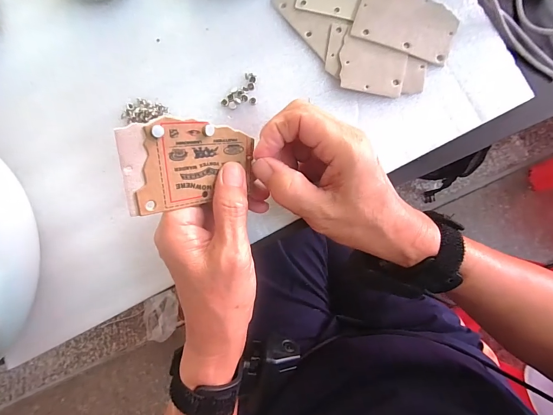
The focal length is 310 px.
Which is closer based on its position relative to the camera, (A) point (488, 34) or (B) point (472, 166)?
(A) point (488, 34)

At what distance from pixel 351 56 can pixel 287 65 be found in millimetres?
56

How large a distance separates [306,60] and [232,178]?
0.14 meters

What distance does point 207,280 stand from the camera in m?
0.19

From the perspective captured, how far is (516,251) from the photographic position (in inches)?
35.72

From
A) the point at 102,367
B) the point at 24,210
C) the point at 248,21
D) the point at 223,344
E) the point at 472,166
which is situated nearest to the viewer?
the point at 223,344

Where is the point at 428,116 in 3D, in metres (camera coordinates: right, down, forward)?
(0.130, -0.077, 0.263)

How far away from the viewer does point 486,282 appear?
223 mm

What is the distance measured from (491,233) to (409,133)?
2.915 ft

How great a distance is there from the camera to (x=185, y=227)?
0.640 feet

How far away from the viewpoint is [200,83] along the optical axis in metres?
0.29

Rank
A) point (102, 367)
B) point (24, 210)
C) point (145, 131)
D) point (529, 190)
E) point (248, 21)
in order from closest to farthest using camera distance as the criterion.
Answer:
point (145, 131) < point (24, 210) < point (248, 21) < point (529, 190) < point (102, 367)

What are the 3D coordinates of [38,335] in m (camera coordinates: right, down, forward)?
(-0.214, 0.115, 0.274)

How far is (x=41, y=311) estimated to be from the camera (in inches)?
10.79

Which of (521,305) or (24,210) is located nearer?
(521,305)

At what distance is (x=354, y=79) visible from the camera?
0.26 metres

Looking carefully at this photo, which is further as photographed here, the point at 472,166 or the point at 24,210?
the point at 472,166

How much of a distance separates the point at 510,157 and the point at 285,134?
1.09 meters

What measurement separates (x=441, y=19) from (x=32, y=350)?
46.2cm

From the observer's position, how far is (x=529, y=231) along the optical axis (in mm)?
974

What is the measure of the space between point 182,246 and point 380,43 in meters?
0.23

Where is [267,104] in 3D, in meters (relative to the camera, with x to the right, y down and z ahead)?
(-0.008, -0.091, 0.278)

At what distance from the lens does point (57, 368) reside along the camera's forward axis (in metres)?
1.05
